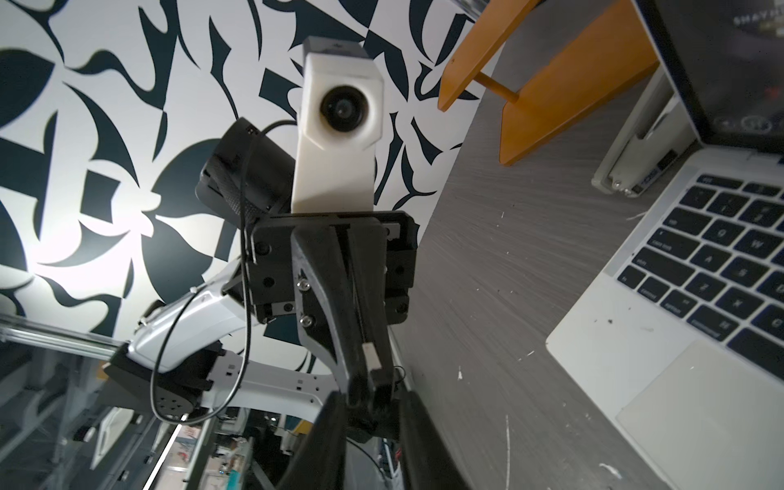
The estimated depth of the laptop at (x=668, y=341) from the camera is 21.4 cm.
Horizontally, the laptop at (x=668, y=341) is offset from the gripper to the right.
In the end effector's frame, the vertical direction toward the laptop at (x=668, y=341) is down.
